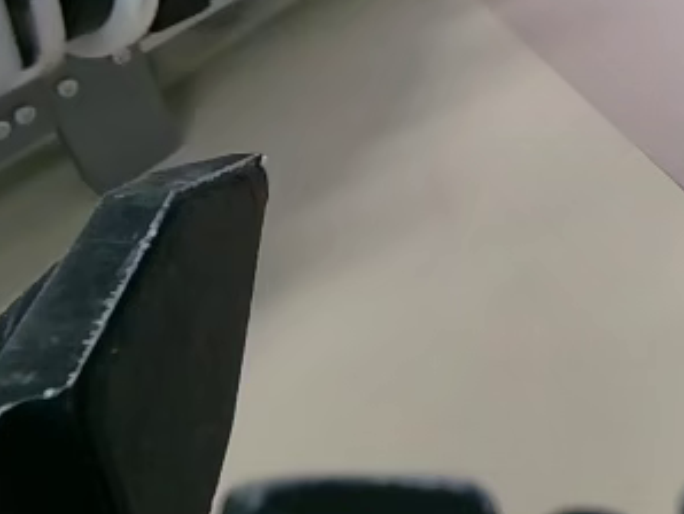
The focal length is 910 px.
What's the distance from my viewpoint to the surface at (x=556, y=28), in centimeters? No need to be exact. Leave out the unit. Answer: 42
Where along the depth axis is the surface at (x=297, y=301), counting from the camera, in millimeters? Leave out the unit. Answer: 339
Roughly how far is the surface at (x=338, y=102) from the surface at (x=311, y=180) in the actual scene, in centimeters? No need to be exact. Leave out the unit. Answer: 5
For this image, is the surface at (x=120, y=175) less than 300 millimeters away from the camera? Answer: no
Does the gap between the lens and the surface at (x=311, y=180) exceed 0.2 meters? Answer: yes
